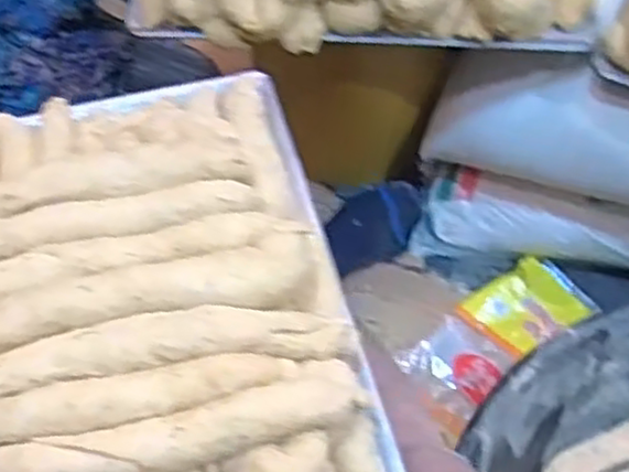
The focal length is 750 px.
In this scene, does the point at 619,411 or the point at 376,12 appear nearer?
the point at 376,12

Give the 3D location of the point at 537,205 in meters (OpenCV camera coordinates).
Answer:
(0.265, -0.032, 0.945)

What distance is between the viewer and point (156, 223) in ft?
1.672

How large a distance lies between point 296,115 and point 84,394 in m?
0.696

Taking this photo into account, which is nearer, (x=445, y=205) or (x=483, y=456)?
(x=483, y=456)

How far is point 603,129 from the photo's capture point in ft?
2.636

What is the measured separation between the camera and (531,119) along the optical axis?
84.1 cm

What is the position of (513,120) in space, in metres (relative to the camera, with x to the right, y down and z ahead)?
(0.213, -0.120, 0.858)

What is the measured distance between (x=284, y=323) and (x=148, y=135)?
0.628ft

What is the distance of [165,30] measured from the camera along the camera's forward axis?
0.768 metres

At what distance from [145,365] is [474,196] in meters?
0.606

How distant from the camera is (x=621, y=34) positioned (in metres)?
0.754

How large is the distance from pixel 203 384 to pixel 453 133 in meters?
0.559

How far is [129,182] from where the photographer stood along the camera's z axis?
53.4cm

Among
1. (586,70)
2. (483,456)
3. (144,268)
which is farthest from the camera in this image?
(586,70)

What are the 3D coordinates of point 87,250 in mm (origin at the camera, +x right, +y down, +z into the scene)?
(-153, 10, 497)

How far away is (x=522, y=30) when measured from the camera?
0.750 m

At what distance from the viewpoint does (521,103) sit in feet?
2.784

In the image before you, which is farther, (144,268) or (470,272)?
(470,272)

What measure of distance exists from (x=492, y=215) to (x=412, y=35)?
290 millimetres

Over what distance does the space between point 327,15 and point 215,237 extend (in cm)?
31.9

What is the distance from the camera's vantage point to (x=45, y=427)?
435 mm

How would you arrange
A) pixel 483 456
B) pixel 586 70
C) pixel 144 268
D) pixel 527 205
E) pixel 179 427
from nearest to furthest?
pixel 179 427
pixel 144 268
pixel 483 456
pixel 586 70
pixel 527 205
